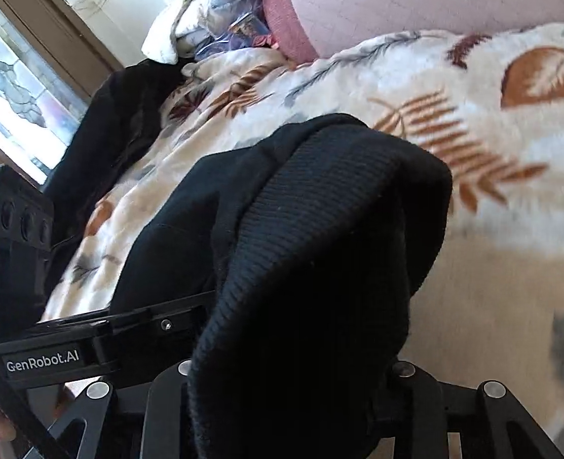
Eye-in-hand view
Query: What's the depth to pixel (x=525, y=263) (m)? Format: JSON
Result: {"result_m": 0.140}
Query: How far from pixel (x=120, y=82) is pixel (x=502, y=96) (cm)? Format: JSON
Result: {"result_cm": 70.6}
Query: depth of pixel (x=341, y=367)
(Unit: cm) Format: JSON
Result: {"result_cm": 7.4}
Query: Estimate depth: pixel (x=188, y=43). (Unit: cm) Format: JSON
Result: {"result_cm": 61.2}
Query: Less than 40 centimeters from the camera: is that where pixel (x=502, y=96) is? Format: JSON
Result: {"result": true}
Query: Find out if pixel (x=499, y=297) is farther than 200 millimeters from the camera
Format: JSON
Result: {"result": false}
